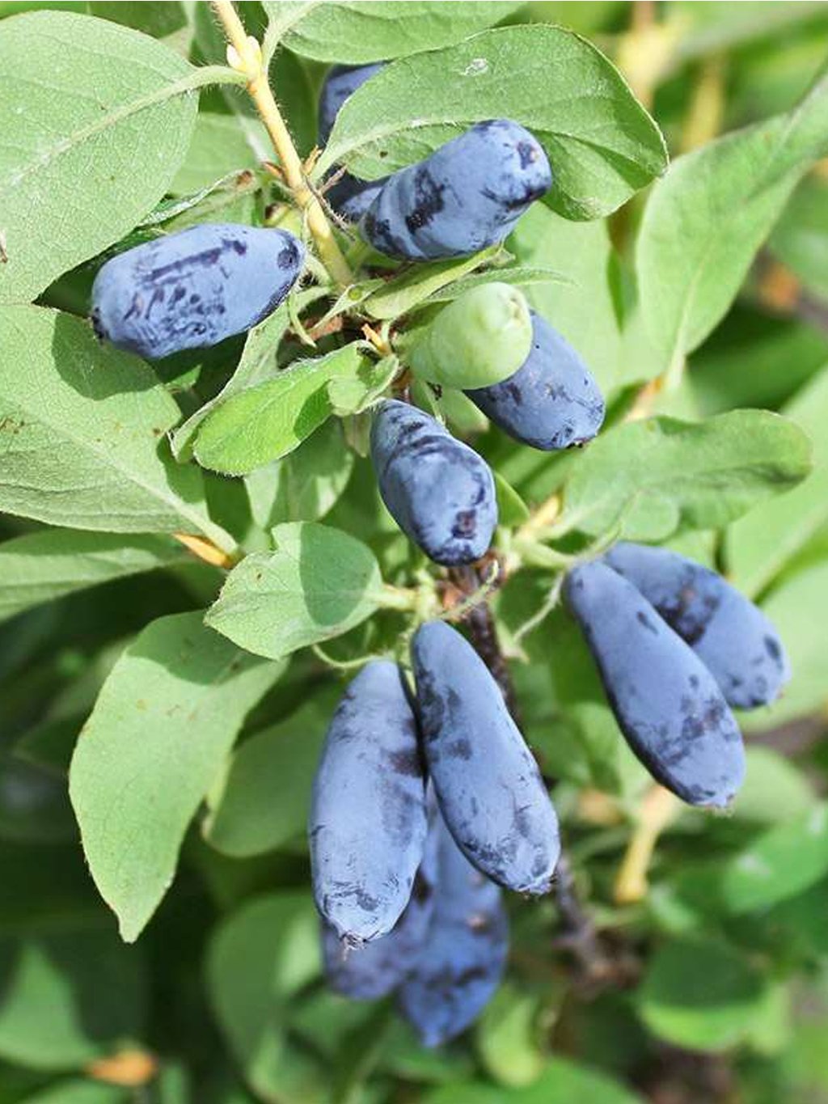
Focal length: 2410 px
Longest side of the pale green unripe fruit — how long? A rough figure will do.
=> 1 cm.
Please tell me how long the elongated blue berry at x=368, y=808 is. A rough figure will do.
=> 2 cm.
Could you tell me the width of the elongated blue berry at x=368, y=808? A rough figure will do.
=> 1 cm.
